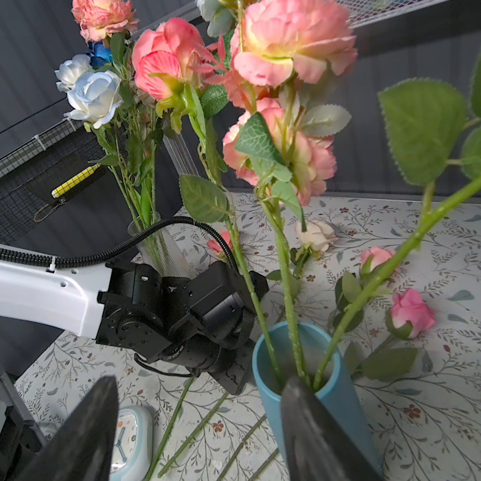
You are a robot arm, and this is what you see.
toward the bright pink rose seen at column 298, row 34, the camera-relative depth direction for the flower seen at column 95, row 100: closer
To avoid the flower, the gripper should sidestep right.
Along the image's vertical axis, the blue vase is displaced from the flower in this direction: down.
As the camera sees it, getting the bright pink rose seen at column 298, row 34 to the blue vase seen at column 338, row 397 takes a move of 0.052 m right, 0.216 m down and 0.069 m forward.
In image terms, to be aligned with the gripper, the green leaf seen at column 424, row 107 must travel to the left.
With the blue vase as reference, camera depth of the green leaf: closer.
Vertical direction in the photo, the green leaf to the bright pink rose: up.
